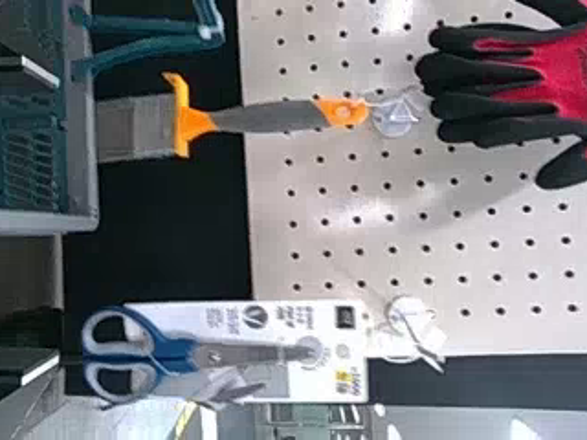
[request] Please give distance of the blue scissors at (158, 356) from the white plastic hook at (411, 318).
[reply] It's about 0.220 metres.
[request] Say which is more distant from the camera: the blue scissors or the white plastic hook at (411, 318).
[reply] Probably the white plastic hook.
